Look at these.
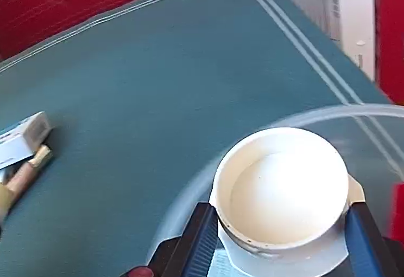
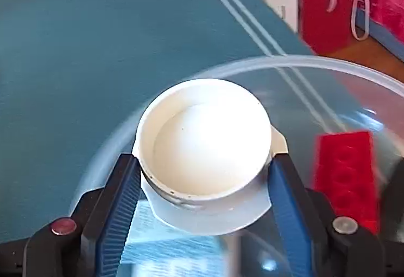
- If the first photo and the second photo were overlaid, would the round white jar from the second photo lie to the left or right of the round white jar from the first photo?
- left
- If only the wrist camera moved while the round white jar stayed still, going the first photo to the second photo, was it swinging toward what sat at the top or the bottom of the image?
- the bottom
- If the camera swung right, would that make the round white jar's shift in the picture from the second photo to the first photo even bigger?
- no
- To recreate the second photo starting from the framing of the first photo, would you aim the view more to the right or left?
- right
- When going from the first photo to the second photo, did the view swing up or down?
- down
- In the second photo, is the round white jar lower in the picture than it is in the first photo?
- no
